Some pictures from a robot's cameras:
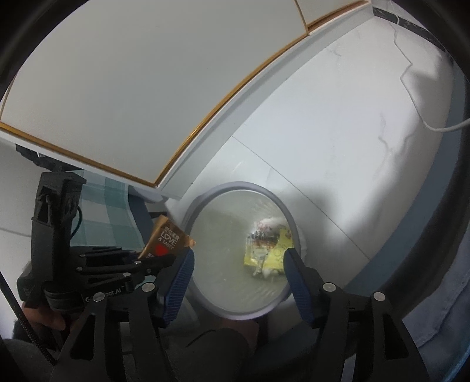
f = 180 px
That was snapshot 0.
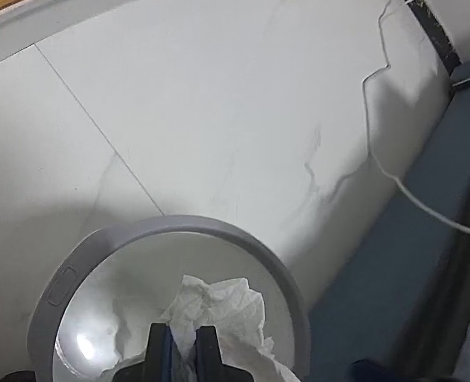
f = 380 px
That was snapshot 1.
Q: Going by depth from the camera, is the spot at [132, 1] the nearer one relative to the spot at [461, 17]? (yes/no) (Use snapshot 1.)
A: yes
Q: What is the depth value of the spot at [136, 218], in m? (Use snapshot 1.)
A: 0.479
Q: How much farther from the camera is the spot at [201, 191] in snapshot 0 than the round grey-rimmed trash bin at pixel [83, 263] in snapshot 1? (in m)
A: 0.401
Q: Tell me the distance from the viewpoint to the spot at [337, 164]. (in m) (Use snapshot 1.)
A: 0.712
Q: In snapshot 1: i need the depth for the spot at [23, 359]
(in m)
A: 0.359
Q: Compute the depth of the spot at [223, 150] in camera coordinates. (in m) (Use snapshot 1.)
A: 0.573
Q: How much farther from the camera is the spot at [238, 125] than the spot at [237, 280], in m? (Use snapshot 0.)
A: 0.204
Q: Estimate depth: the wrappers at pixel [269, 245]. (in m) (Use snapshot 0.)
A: 0.421
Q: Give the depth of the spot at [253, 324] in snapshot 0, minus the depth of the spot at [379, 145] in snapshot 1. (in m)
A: -0.459
